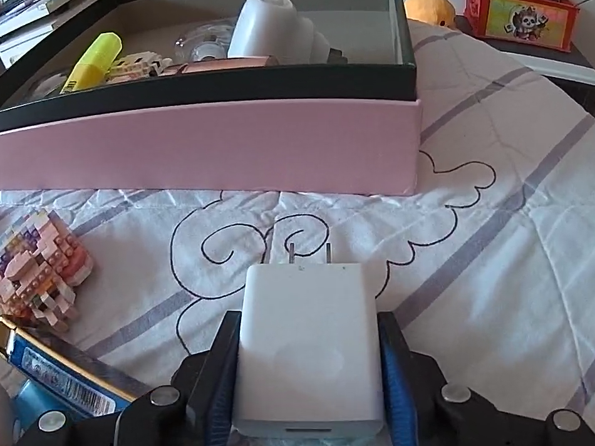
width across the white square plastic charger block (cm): 4
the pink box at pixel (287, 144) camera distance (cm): 15
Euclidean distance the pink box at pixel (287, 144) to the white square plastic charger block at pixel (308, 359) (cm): 9
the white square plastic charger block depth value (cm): 9
